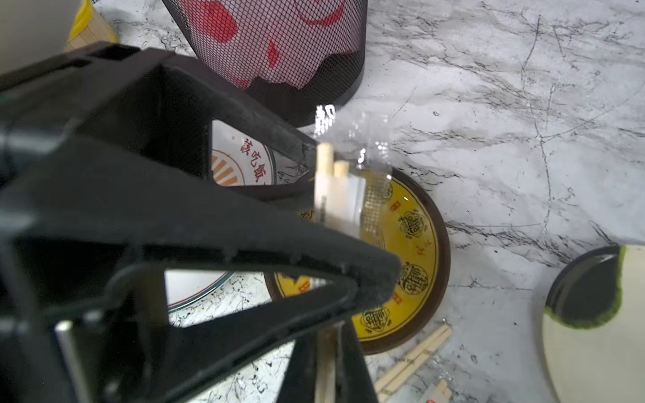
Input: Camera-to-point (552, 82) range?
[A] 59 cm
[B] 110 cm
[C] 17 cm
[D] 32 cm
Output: D
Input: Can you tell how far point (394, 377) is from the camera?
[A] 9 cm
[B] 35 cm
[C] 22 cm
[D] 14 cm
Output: C
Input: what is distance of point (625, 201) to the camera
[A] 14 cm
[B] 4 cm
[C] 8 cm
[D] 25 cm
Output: D
